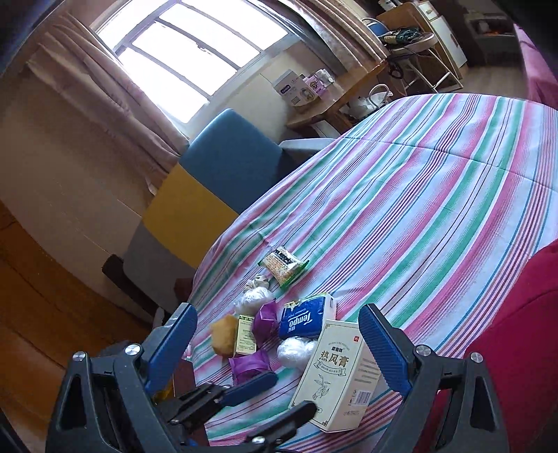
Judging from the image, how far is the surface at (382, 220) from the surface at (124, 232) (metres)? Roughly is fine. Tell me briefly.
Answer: About 1.49 m, straight-line.
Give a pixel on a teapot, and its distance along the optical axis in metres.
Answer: There isn't a teapot in this view.
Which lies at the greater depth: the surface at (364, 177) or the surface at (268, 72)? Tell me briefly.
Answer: I think the surface at (268, 72).
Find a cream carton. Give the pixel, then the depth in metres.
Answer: (334, 376), 0.15 m
